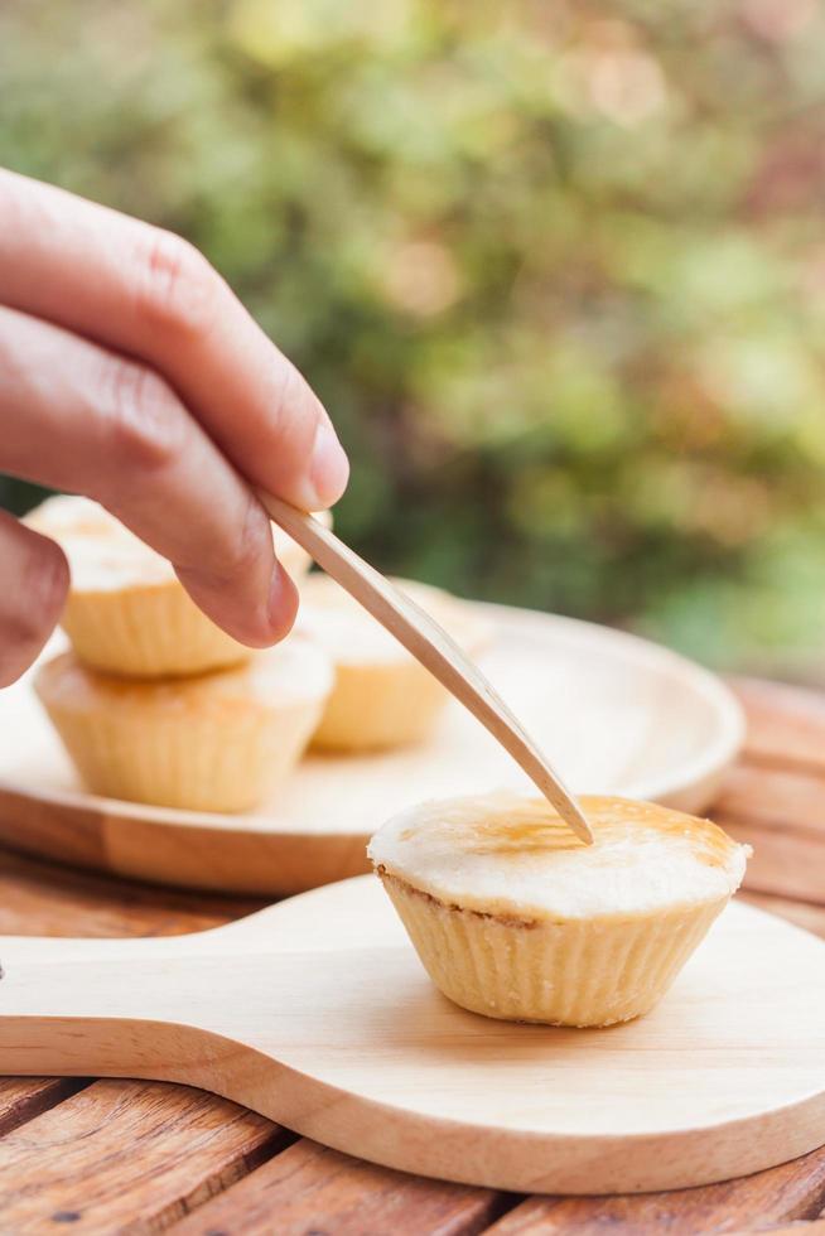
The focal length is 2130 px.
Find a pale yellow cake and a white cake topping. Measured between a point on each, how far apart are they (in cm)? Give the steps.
Pale yellow cake: at (554, 903), depth ≈ 32.4 cm
White cake topping: at (554, 860), depth ≈ 33.3 cm
Offset in the image plane ≈ 0.6 cm
Depth offset = 33.3 - 32.4 = 0.9 cm
Distance = √(offset in the image plane² + depth offset²) = √(0.6² + 0.9²) = 1.1 cm
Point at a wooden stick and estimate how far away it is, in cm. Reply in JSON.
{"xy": [429, 650], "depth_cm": 32.8}
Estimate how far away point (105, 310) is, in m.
0.293
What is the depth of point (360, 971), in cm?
35.7
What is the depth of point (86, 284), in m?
0.290
